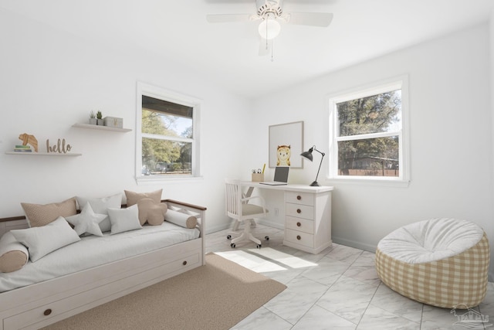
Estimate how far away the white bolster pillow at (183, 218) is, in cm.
248.0
